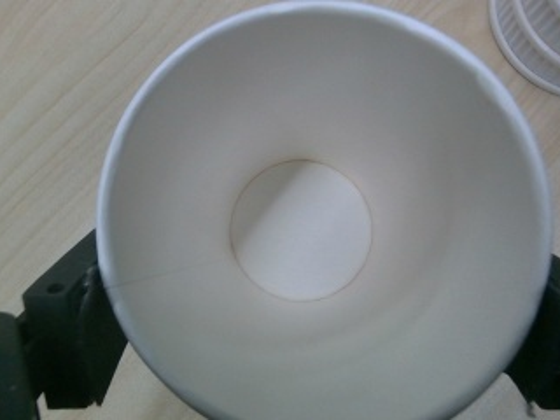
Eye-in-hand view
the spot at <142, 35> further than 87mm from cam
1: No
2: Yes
2: Yes
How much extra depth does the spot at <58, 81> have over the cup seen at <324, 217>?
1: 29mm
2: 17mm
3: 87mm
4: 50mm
1: 29mm
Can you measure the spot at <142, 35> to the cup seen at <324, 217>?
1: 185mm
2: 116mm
2: 116mm
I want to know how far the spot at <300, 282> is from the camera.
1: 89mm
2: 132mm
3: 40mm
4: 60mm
2: 132mm
